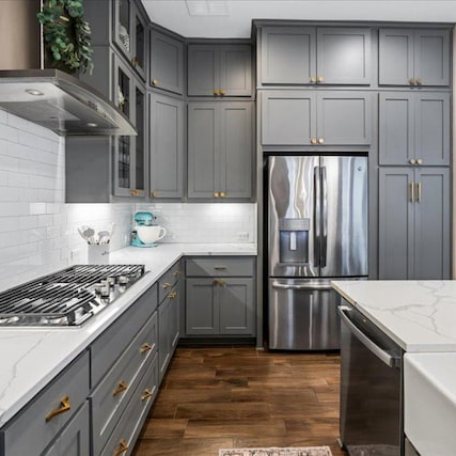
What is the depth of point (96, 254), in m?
2.682
